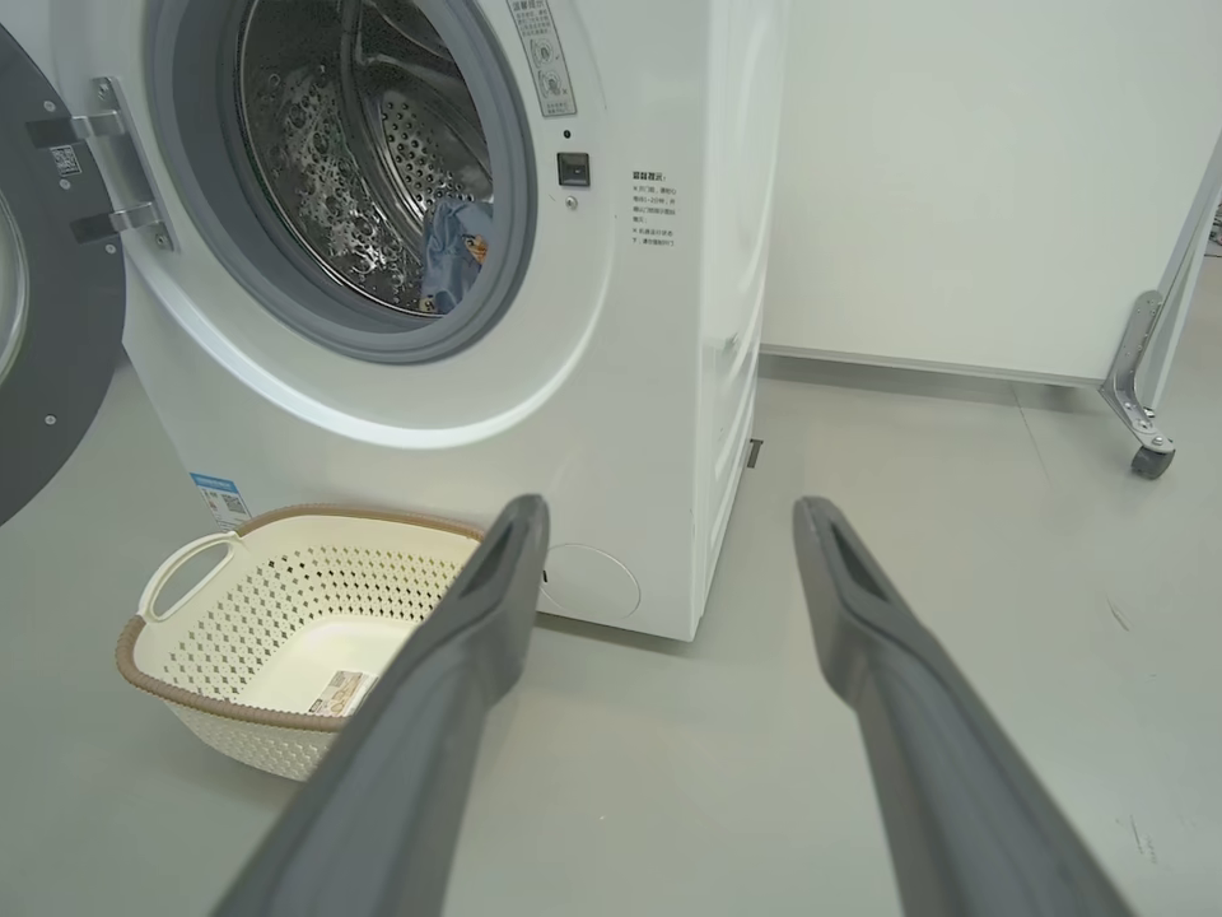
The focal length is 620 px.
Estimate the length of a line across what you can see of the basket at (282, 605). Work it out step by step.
Real size ≈ 23.9 cm
Edge pixels: (191, 728), (354, 510)
Size in pixels = √((354 - 191)² + (728 - 510)²) = 272 px
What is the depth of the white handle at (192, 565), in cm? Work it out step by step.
Real size ≈ 10.5 cm
Edge pixels: (139, 614), (229, 532)
Size in pixels = √((229 - 139)² + (614 - 532)²) = 122 px
Distance from the camera = focal length × real size / size in pixels = 620 × 10.5 / 122 = 53.4 cm
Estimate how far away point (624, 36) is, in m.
0.363
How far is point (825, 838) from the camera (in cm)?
51.8
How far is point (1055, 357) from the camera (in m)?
1.014
